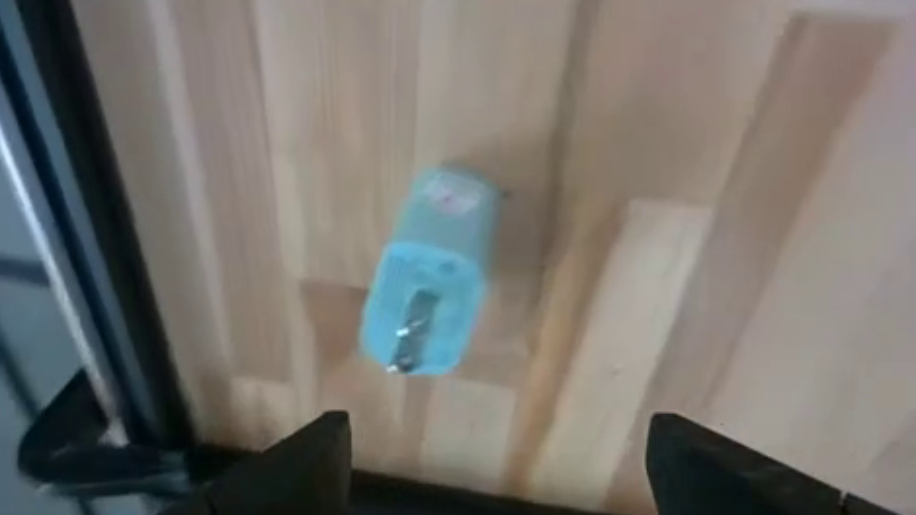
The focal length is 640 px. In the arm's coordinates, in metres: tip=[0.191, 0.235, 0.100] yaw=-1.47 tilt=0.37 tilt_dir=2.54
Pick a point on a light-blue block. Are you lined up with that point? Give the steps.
Light-blue block: pixel (430, 276)
Spot straight below the gripper: (562, 201)
Gap right in the image ≈ -0.028 m
Gap up in the image ≈ -0.003 m
Image right, in the arm's axes = (cos(yaw), sin(yaw)) = (cos(-1.47), sin(-1.47)) = (0.101, -0.995)
Image up, in the arm's axes = (-sin(yaw), cos(yaw)) = (0.995, 0.101)
Move = gap right · image right + gap up · image up = -0.028 · (0.101, -0.995) + (-0.003) · (0.995, 0.101) = (-0.006, 0.028) m
New position = tip + move = (0.191, 0.235) + (-0.006, 0.028) = (0.185, 0.263) m
Length of the move = √((-0.006)² + 0.028²) = 0.029 m
Lined up (within 0.02 m)? 0.029 ≥ 0.02, so no
